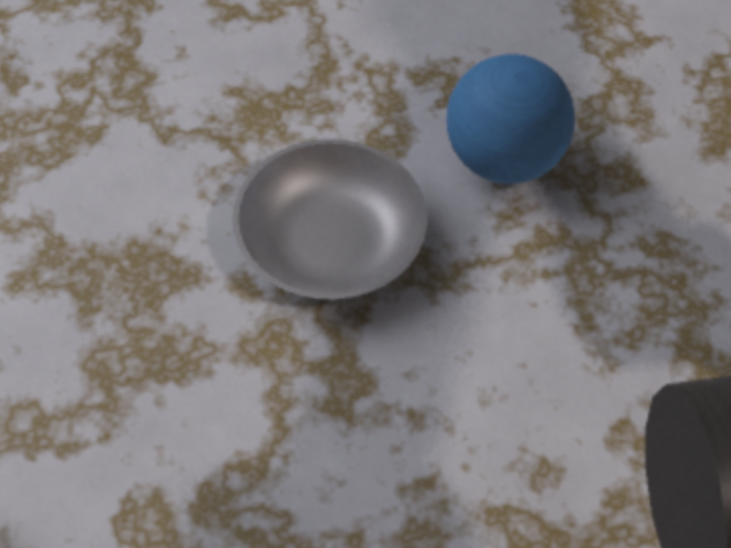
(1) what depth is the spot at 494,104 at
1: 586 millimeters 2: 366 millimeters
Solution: 1
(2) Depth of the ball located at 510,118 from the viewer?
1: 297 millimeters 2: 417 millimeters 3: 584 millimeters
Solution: 3
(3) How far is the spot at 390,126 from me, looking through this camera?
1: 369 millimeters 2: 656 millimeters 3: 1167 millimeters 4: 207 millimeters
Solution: 2
